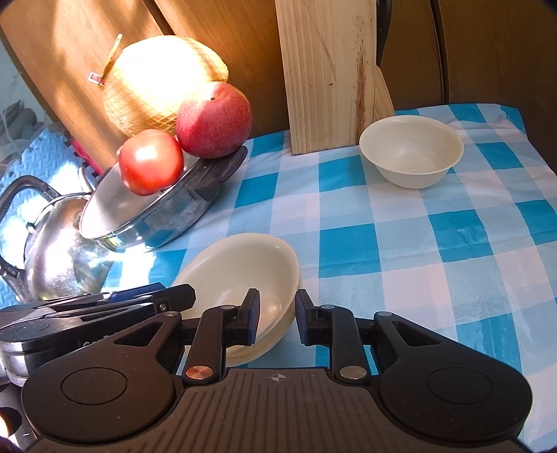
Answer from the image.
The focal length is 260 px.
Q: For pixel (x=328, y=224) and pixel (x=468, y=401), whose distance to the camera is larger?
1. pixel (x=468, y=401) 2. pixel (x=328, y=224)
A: 2.
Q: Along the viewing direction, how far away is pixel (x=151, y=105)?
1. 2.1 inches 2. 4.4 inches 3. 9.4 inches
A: 3.
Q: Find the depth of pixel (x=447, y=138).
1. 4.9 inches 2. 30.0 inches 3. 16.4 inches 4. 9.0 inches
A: 4.
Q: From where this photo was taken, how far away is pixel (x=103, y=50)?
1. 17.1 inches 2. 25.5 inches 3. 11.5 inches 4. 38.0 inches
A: 3.
